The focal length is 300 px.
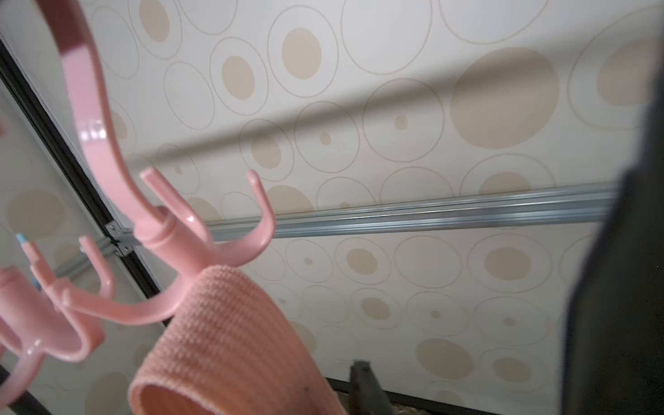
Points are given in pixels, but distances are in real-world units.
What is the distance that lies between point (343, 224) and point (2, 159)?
0.734 m

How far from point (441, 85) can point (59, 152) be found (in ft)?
2.702

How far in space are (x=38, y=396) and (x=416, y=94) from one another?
93.8cm

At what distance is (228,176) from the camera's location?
55.1 cm

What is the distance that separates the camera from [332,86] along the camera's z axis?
15.97 inches

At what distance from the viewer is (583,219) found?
0.363 meters

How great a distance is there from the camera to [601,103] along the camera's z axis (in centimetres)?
32.5

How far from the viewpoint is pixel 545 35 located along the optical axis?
1.025ft

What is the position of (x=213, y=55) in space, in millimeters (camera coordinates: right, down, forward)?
(-178, -212, 441)

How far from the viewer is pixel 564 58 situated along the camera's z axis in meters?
0.317

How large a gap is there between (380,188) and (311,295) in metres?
0.296

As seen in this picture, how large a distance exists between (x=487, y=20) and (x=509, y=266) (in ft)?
1.006

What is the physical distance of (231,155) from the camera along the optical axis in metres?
0.525

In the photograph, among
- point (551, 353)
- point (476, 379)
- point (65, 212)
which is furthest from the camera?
point (65, 212)

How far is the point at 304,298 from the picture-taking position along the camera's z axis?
66.0cm

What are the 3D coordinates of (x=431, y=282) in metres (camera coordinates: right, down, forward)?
(0.165, 0.117, 0.520)

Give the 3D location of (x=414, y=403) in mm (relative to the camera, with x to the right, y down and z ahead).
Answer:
(173, 388, 654)

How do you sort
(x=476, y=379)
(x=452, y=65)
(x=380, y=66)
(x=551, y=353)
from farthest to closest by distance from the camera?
(x=476, y=379), (x=551, y=353), (x=380, y=66), (x=452, y=65)

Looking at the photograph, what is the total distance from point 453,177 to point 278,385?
1.276ft

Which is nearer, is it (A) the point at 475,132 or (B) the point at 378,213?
(A) the point at 475,132

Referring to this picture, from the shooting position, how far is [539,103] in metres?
0.342

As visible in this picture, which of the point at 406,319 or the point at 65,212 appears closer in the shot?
the point at 406,319

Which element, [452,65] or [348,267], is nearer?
[452,65]
